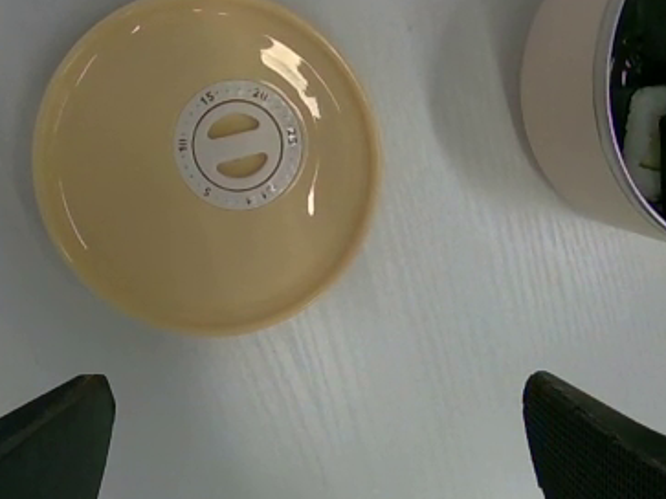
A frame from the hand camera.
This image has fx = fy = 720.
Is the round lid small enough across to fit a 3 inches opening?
Nope.
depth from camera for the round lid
Along the camera's viewing axis, the round lid is 9.5 inches out.
